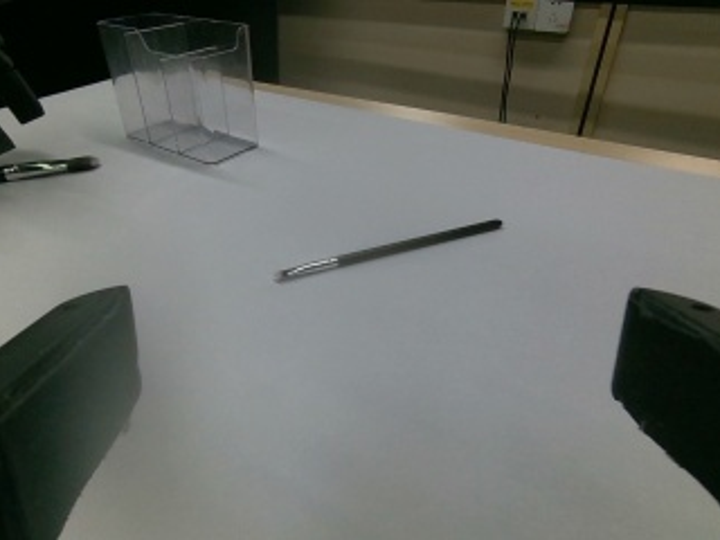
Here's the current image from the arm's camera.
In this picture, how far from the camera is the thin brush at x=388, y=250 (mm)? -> 291
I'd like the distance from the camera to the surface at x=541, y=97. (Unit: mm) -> 1436
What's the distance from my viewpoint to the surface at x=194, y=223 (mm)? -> 320
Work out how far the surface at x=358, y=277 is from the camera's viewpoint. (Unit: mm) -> 274
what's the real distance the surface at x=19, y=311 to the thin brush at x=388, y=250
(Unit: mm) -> 204
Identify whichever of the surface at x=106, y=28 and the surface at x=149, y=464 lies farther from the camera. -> surface at x=106, y=28
